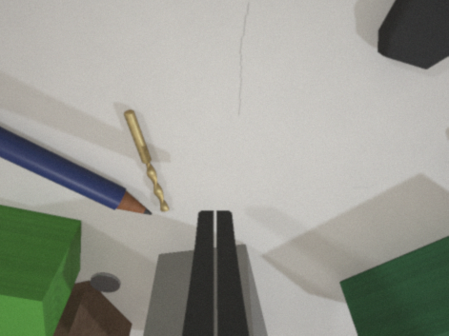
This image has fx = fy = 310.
How far are the pincers' tips from the drill bit near (145, 155), in centimeters? Just the number.
=> 3.7
Along the gripper's pointing direction, would the coin near (105, 281) lie beyond a 3cm advance?
=> No
Find the left/right offset of the plug near (417, 21) relative to the tips of the gripper. Report lengths in centimeters. Just the number. Use signs: + is right.
=> 5.8
which way to nudge the arm for the coin near (105, 281), left or right
=> left
The marker near (46, 163) — how far ahead of the fingertips along the approach axis, in centimeters? Just the number.
=> 1.1
Approach-axis distance from fingertips to the plug near (417, 21), please. Report lengths in centimeters. Just the number.
=> 0.8
